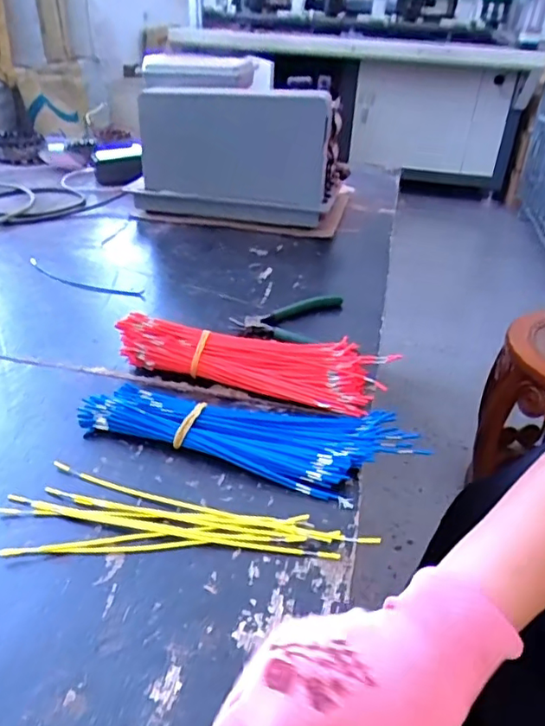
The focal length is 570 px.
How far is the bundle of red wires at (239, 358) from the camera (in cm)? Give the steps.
Endpoints: (114, 325), (385, 387)
Real size ~ 28.0 cm
Size in the image = sqrt((385 - 114)**2 + (387 - 325)**2) = 278 px
Distance = focal length * real size / size in the image = 570 * 28.0 / 278 = 57.4 cm
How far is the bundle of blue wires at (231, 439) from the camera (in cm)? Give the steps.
Endpoints: (76, 414), (428, 452)
Real size ~ 31.0 cm
Size in the image = sqrt((428 - 76)**2 + (452 - 414)**2) = 354 px
Distance = focal length * real size / size in the image = 570 * 31.0 / 354 = 49.9 cm
